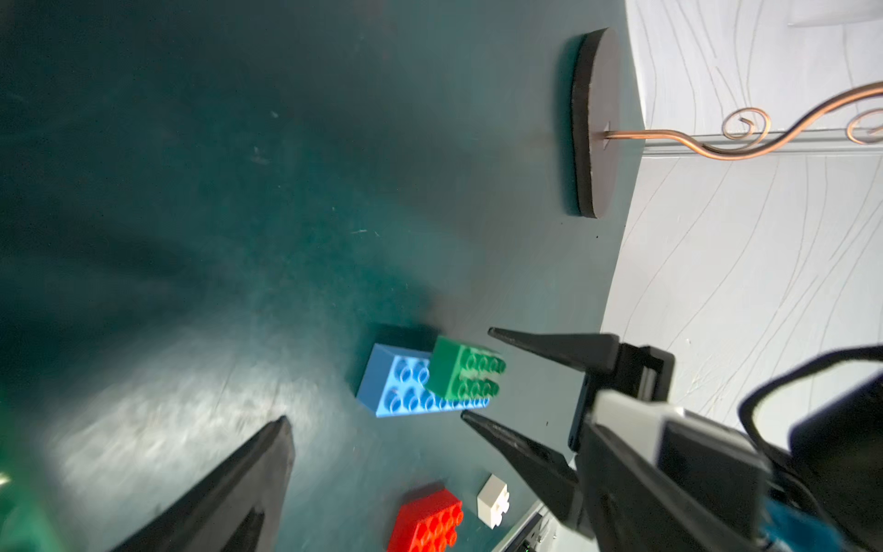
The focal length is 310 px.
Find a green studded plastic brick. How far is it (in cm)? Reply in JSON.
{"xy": [467, 369], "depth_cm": 18.8}
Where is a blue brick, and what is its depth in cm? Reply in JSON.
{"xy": [393, 393], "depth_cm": 17.1}
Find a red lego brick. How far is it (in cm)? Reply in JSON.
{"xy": [427, 520], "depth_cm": 23.1}
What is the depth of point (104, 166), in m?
0.087
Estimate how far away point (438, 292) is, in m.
0.214
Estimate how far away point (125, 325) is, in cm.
9.7
